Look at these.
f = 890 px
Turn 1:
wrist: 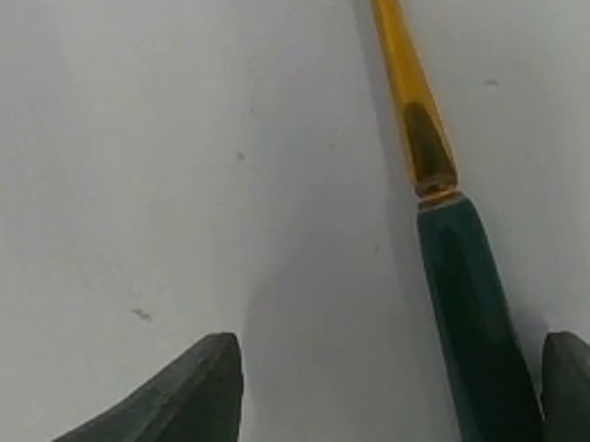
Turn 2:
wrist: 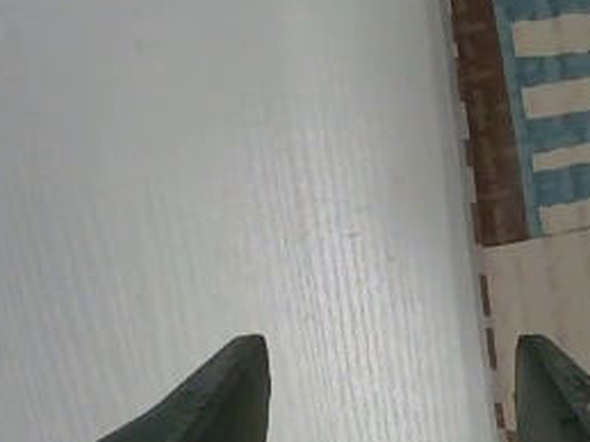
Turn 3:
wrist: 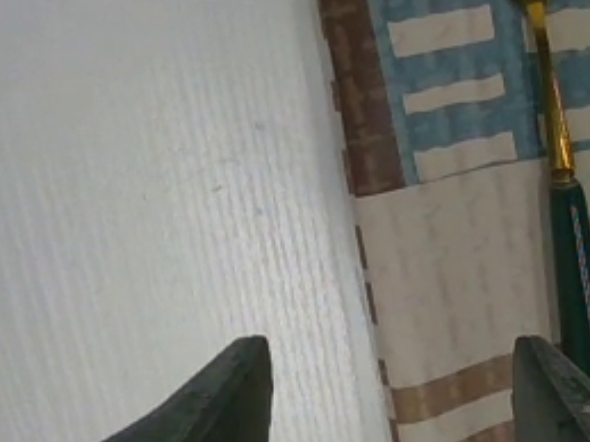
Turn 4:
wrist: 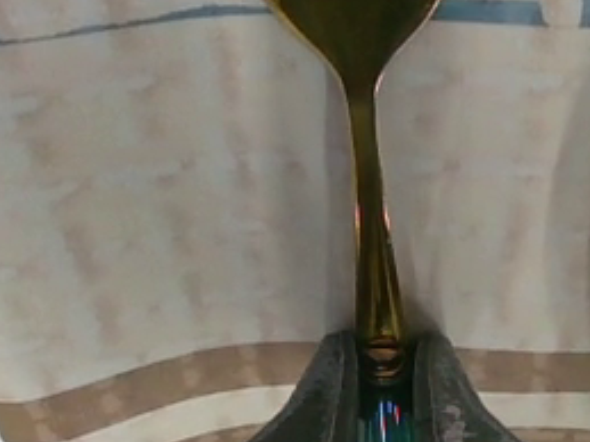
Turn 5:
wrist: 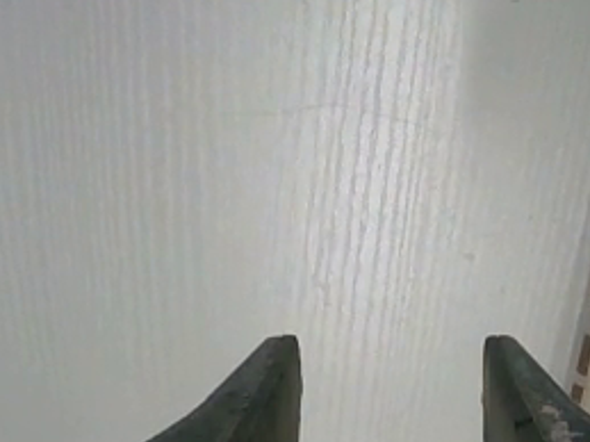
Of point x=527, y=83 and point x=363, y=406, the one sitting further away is point x=363, y=406.
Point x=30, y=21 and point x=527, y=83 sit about 6 in from each other.
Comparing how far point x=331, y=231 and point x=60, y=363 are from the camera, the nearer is point x=331, y=231.
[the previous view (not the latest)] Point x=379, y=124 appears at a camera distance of 5 in.
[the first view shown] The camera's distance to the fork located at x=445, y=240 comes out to 6 in.
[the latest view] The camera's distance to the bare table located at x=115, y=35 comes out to 11 in.
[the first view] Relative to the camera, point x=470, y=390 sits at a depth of 6 in.
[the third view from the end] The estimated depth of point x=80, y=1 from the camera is 11 in.
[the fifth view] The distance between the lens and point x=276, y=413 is 4 in.
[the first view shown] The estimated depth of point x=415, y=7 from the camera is 6 in.
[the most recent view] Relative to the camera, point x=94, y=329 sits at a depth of 13 in.
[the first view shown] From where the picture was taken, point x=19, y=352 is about 7 in away.
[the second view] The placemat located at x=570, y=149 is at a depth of 11 in.
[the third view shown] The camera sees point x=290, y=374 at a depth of 11 in.
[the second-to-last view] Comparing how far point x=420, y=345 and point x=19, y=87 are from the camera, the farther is point x=420, y=345.
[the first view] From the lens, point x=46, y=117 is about 7 in away.
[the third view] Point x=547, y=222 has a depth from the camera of 11 in.
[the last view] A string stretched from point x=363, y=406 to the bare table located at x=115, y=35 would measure 6 in.
